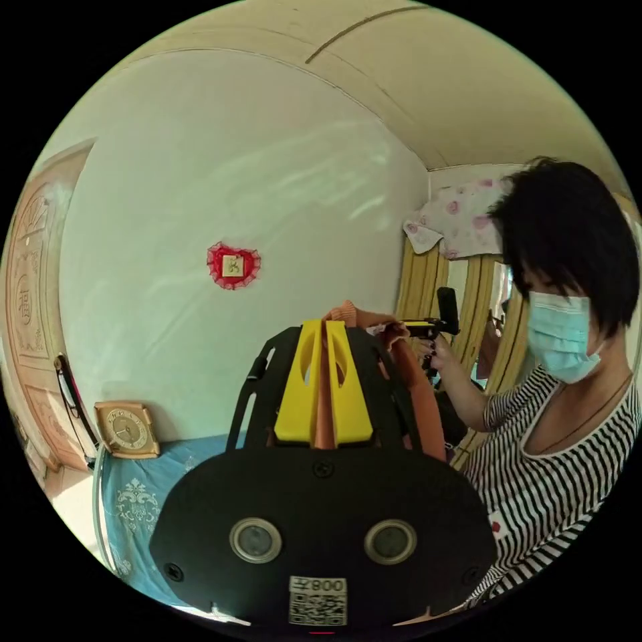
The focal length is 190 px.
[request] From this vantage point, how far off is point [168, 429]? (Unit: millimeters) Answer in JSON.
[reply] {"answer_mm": 957}
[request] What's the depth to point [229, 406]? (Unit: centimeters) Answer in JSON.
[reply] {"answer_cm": 124.3}
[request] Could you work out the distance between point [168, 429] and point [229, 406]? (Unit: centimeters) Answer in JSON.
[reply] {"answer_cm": 53.5}
